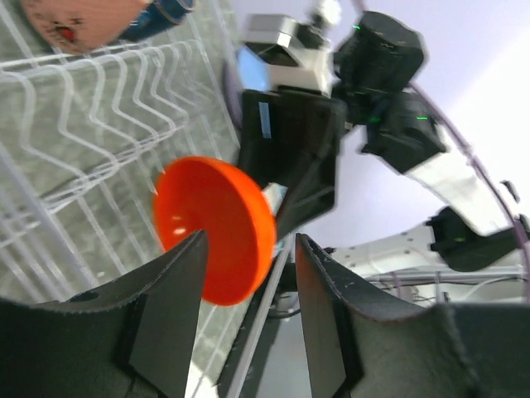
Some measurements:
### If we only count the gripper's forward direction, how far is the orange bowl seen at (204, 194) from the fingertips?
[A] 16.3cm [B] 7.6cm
B

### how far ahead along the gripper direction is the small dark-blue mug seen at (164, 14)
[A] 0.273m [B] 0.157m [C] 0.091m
A

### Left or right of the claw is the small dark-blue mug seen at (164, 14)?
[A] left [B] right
A

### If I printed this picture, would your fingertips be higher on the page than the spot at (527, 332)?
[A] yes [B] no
A

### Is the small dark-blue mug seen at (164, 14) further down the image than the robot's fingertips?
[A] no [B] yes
A

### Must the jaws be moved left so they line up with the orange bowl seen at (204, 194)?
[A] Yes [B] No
A

